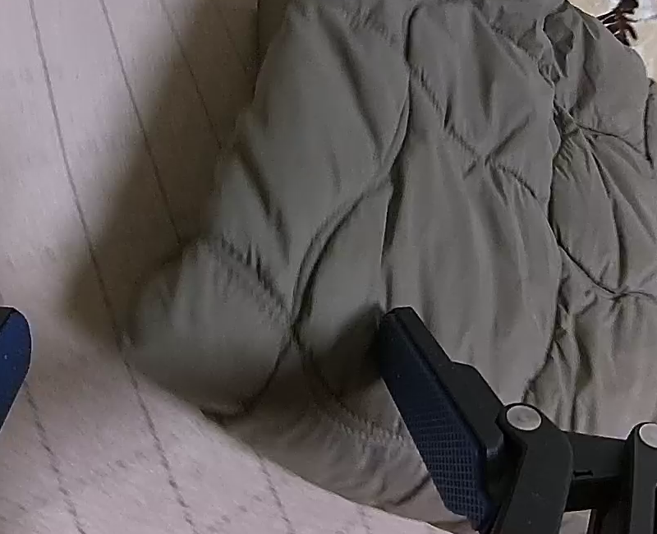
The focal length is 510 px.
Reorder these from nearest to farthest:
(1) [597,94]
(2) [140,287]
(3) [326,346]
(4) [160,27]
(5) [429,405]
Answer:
1. (5) [429,405]
2. (3) [326,346]
3. (2) [140,287]
4. (4) [160,27]
5. (1) [597,94]

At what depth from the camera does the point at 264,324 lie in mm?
119

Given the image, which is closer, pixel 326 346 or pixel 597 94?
pixel 326 346

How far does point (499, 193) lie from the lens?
0.569ft

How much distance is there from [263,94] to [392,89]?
0.042 meters

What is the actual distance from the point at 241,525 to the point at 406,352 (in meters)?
0.097

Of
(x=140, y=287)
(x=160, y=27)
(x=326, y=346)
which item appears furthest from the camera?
(x=160, y=27)

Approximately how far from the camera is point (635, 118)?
0.257 metres

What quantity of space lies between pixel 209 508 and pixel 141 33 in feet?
0.636

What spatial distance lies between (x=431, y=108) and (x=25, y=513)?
0.178 meters

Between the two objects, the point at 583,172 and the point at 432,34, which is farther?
the point at 583,172

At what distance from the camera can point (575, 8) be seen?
0.250 m

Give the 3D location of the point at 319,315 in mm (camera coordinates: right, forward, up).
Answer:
(-2, 123, -12)

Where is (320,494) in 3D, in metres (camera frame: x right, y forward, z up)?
(0.001, 0.183, -0.089)

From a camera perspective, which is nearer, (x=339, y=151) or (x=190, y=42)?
(x=339, y=151)

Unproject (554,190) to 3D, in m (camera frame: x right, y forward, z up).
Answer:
(0.100, 0.204, 0.028)

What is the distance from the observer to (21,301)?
130 millimetres

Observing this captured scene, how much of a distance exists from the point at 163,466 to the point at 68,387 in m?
0.040

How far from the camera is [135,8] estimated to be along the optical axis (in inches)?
7.71

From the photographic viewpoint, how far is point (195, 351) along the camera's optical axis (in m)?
0.118

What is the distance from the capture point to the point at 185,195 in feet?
0.595

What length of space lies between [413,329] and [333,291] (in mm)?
24

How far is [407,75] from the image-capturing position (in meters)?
0.159
